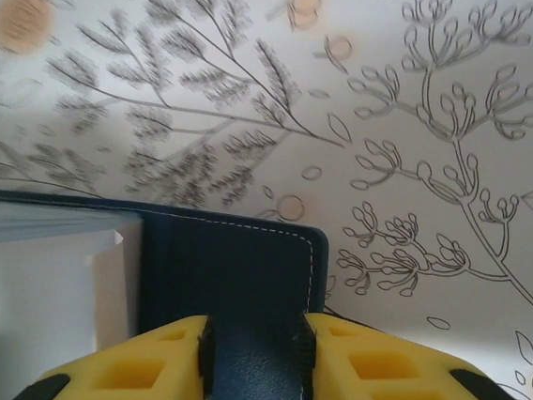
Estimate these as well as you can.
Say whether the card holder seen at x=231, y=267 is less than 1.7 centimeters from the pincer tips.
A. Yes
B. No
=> B
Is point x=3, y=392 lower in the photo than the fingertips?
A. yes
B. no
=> A
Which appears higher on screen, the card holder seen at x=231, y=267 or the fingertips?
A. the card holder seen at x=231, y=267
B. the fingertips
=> A
